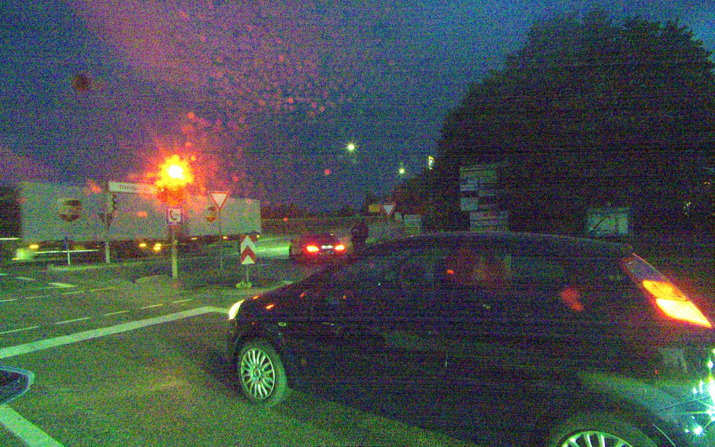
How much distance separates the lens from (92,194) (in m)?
20.3

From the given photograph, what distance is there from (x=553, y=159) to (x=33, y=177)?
26.5 meters

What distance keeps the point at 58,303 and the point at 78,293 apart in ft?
4.98

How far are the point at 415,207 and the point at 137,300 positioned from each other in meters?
48.3

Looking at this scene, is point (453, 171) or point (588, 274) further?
point (453, 171)

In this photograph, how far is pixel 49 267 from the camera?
16.3 metres

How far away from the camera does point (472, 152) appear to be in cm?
2480

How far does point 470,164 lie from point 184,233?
2054 cm

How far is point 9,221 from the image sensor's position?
1727 cm

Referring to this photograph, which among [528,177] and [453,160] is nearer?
[528,177]

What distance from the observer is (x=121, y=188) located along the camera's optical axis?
17.5m

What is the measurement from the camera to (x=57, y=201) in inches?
744

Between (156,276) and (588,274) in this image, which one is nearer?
(588,274)

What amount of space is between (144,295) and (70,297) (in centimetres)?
160

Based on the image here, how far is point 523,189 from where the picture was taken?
20766 mm

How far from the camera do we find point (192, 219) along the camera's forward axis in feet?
84.9

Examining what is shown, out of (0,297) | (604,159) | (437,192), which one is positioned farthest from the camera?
(437,192)

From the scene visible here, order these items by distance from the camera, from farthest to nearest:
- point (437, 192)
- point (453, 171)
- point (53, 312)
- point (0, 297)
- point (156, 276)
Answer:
point (437, 192) → point (453, 171) → point (156, 276) → point (0, 297) → point (53, 312)

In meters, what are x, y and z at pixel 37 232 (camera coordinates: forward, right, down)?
(18.18, -15.92, 0.13)

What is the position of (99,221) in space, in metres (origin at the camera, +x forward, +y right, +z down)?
(20.60, -14.55, -0.47)

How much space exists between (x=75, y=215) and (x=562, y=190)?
995 inches

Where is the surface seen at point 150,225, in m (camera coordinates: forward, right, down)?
(23.14, -13.15, -0.32)

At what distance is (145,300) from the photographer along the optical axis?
8.23m
